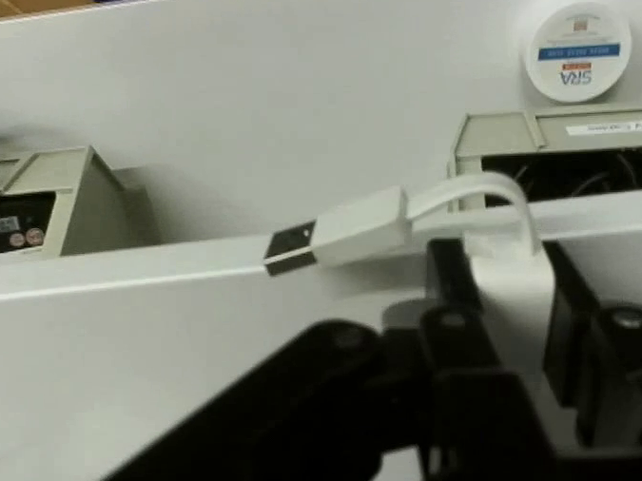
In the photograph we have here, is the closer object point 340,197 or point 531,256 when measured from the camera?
point 531,256

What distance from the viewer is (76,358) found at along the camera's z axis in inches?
7.87

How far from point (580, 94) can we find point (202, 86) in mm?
265

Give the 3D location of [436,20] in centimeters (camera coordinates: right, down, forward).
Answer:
(7.8, -14.8, 47.1)

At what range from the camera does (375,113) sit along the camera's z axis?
510mm

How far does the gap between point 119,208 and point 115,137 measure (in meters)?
0.054

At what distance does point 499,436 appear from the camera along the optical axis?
85 mm

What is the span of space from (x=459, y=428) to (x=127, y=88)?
48.0 cm

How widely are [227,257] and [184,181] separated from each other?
38.1cm

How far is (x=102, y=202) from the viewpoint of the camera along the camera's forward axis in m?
0.506

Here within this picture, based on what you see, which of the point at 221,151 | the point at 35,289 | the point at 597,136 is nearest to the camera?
the point at 35,289

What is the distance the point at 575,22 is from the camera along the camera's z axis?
43.7 centimetres

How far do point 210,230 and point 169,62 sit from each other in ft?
0.454

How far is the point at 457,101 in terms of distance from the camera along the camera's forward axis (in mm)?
498

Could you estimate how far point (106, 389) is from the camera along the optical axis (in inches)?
8.05

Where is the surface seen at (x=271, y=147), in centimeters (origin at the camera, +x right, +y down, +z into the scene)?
(-3.6, -7.0, 53.4)

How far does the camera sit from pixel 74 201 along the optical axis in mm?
460

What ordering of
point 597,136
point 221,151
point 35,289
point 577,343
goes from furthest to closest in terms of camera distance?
point 221,151, point 597,136, point 35,289, point 577,343

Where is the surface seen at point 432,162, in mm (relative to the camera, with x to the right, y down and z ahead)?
(84, -59, 525)

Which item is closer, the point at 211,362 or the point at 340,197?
the point at 211,362

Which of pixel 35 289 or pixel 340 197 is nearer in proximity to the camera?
pixel 35 289

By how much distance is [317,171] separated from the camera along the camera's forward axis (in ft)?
1.771

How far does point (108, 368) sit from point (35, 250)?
29.0 cm
